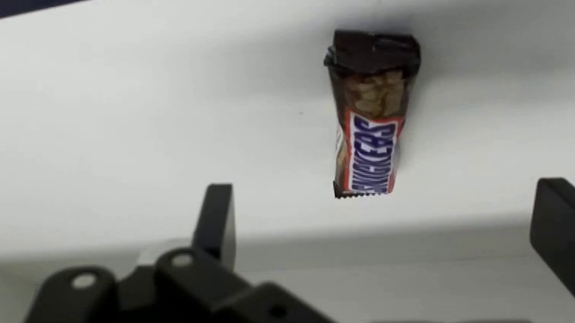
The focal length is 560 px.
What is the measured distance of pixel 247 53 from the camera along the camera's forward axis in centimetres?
21.6

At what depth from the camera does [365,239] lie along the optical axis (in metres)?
0.39

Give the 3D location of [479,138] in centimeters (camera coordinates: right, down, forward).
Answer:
(9.2, -1.1, 26.8)

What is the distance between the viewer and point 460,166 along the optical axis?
0.29 m

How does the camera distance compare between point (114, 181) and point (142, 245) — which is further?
point (142, 245)

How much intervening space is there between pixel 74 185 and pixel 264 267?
176 millimetres

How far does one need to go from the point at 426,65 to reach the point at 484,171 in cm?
10.2

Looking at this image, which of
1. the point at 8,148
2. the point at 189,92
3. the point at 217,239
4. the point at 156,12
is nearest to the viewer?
the point at 217,239

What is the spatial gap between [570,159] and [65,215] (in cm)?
30.7

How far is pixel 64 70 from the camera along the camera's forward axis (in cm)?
22.8

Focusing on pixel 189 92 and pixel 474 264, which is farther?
pixel 474 264

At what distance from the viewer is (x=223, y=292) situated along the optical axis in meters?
0.10

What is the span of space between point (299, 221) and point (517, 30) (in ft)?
0.66

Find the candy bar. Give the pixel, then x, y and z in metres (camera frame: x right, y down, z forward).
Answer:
(373, 115), at (0.033, -0.018, 0.212)

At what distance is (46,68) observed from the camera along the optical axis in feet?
0.75

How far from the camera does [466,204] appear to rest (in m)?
0.33

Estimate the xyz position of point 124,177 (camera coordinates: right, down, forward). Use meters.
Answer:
(-0.093, 0.009, 0.317)

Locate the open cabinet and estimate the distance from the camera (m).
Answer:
(106, 122), 0.264 m

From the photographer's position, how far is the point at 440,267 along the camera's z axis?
1.370 ft
